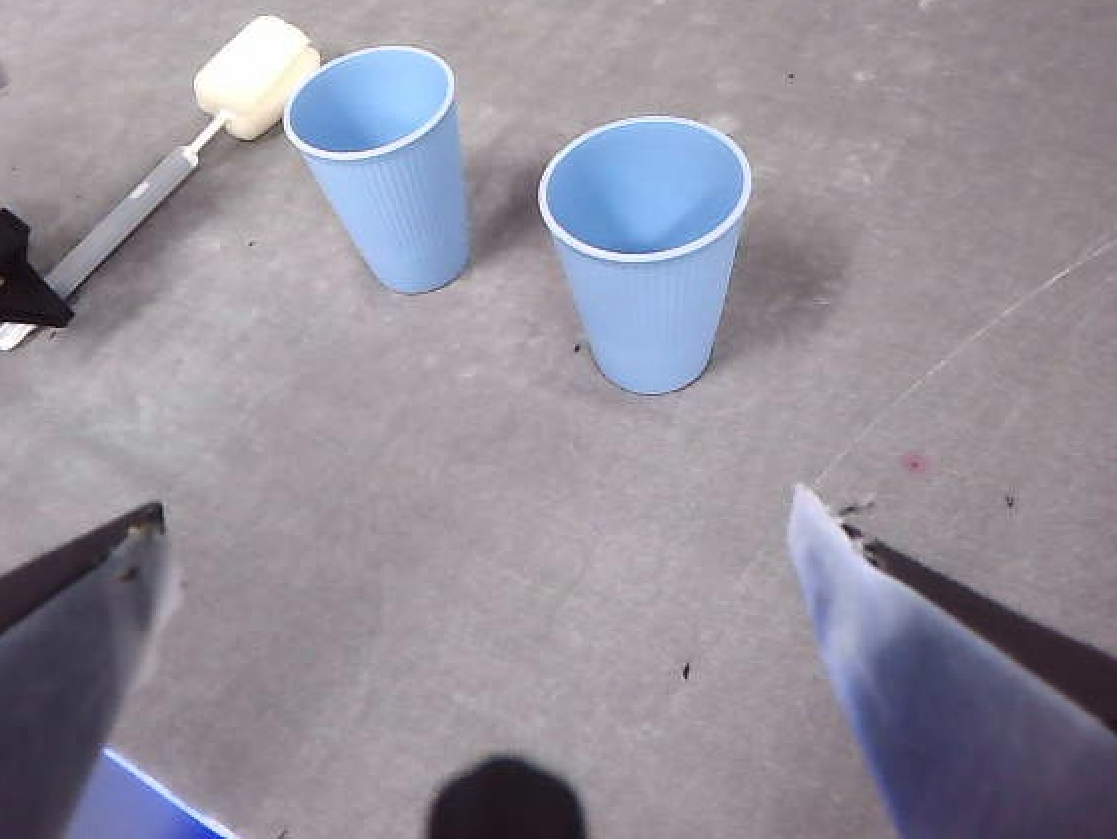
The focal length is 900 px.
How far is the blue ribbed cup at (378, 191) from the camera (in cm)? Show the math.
Actual size ≈ 12.1 cm
Edges: (363, 51), (389, 288)
Apparent size = sqrt((389 - 363)^2 + (288 - 51)^2) = 238 px
Distance = focal length * actual size / apparent size = 900 * 12.1 / 238 = 45.8 cm
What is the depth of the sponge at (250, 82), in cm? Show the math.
Actual size ≈ 7.7 cm
Edges: (218, 115), (301, 32)
Apparent size = sqrt((301 - 218)^2 + (115 - 32)^2) = 117 px
Distance = focal length * actual size / apparent size = 900 * 7.7 / 117 = 59.2 cm
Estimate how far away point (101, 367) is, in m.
0.497
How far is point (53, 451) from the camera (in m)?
0.466
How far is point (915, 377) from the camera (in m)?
0.402
